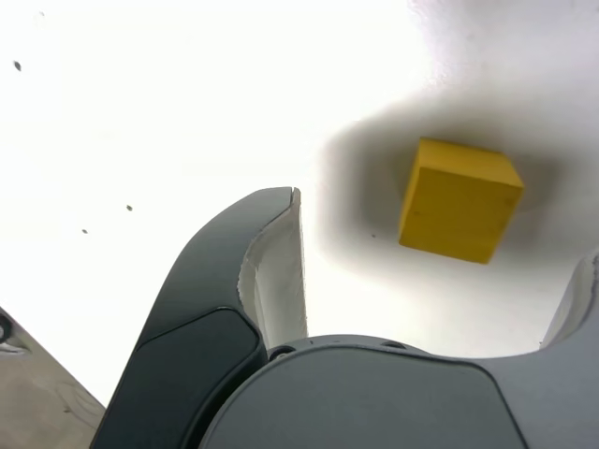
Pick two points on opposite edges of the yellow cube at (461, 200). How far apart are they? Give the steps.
Actual size ≈ 5.2 cm
Edge pixels: (449, 255), (474, 148)
Apparent size = √((474 − 449)² + (255 − 148)²) = 110 px
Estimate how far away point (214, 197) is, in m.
0.235
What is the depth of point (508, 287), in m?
0.211
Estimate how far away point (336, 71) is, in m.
0.175
